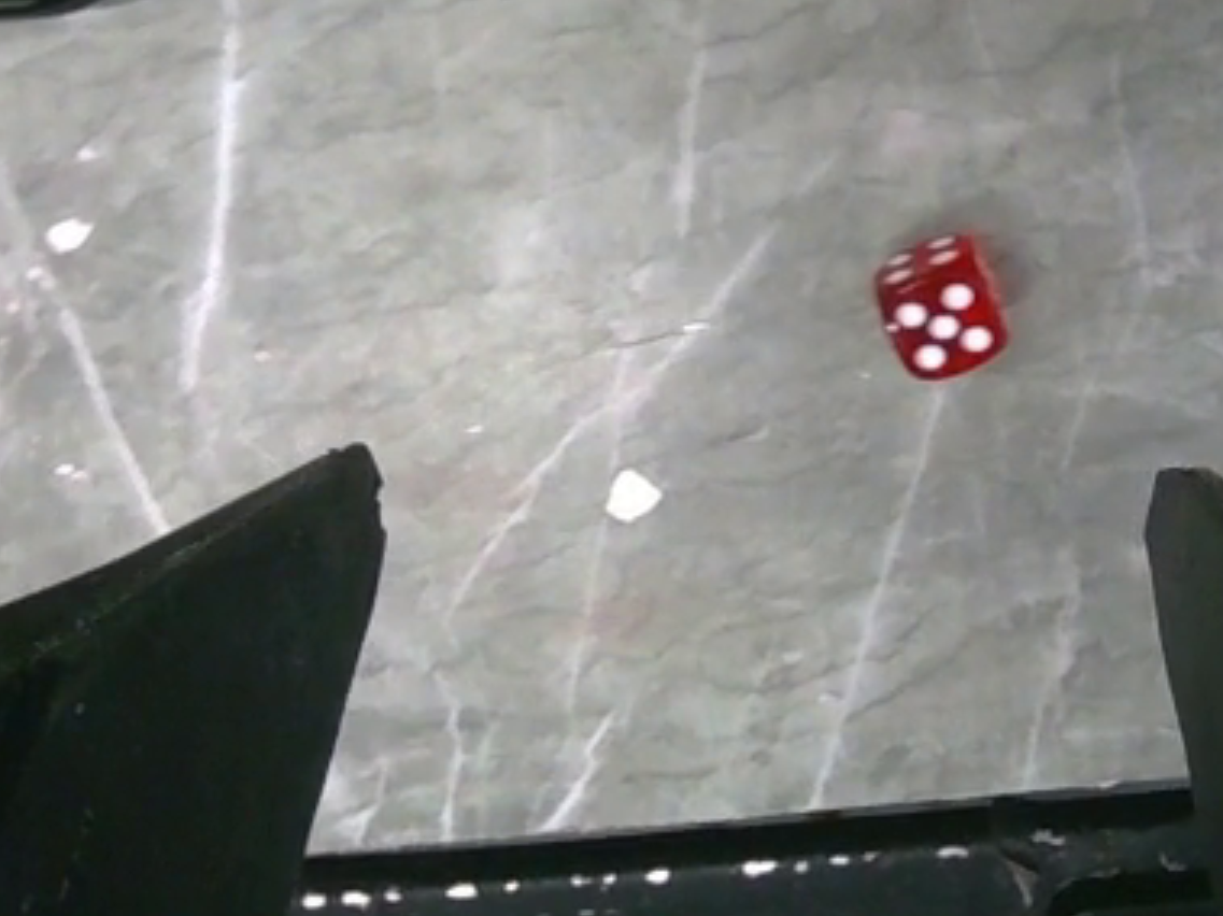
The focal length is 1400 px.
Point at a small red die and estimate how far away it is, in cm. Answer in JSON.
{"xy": [943, 317], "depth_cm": 21.7}
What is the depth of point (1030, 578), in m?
0.252
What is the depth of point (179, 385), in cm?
24.8
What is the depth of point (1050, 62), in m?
0.220
